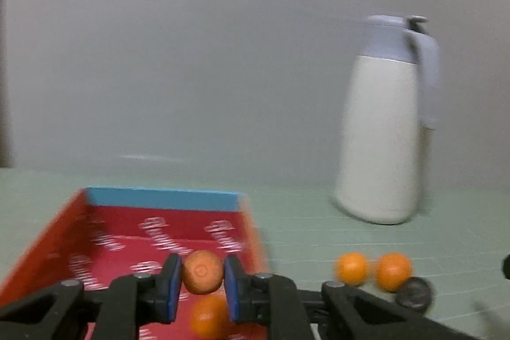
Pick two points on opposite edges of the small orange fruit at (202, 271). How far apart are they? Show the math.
Physical size ≈ 1.9 cm
Edges: (202, 250), (202, 294)
Size in the image = 294 - 250 = 44 px
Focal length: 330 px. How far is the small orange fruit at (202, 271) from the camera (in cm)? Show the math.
Depth = focal length · physical size / size in the image = 330 · 1.9 / 44 = 14.2 cm
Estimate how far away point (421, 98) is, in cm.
28.9
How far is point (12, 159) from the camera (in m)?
0.58
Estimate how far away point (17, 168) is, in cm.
59.0
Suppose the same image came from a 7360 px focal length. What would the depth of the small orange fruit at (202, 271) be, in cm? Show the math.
Depth = focal length · physical size / size in the image = 7360 · 1.9 / 44 = 317.8 cm
